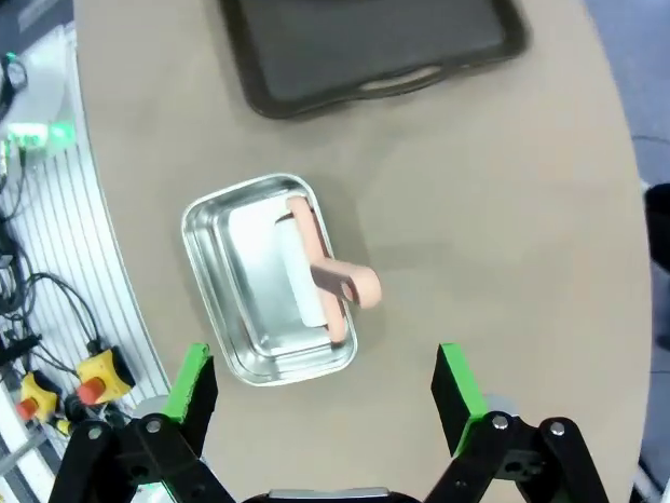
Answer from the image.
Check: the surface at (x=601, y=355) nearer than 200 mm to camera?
No

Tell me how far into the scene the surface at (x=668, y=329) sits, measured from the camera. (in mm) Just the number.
1143

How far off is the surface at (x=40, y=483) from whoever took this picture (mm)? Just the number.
635

